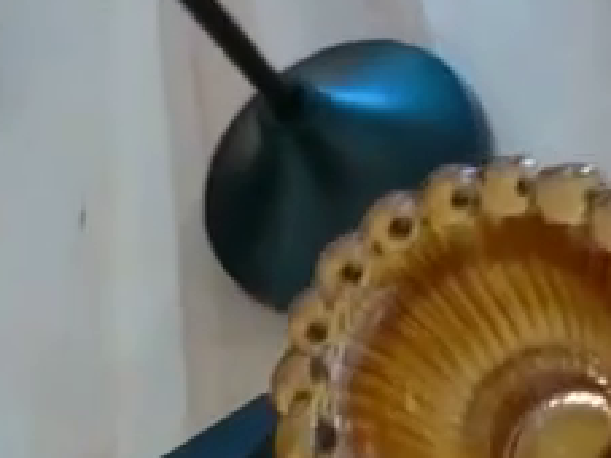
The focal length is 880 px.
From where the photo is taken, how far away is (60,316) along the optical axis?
229 mm

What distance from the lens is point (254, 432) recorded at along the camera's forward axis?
0.093m

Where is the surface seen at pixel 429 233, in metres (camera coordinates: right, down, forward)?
(0.012, 0.000, 0.085)

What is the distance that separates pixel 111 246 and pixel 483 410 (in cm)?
16.0

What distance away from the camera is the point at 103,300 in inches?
8.87

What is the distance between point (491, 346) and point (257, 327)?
0.381ft

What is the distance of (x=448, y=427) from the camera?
0.086m

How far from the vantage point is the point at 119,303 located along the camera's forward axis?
0.222m

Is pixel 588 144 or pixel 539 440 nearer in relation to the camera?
pixel 539 440

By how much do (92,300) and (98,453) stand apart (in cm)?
4.0

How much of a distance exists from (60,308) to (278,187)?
70 millimetres

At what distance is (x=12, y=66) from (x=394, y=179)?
15.3 centimetres

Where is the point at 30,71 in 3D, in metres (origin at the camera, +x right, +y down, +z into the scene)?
(-0.079, -0.046, 0.284)

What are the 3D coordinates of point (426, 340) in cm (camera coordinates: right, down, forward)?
(1.2, 1.1, 8.7)

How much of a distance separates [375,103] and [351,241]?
107 mm

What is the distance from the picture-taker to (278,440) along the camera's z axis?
8.1 centimetres

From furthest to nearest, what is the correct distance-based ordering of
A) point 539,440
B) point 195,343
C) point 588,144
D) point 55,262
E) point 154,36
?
point 154,36 > point 55,262 > point 195,343 > point 588,144 > point 539,440

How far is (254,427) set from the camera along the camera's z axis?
9.5cm

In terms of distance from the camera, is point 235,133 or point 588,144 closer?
point 588,144

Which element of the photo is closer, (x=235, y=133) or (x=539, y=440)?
(x=539, y=440)

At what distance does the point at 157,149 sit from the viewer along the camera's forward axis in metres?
0.242

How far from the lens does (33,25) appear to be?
0.966 ft

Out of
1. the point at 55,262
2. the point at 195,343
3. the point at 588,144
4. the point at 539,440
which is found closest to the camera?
the point at 539,440
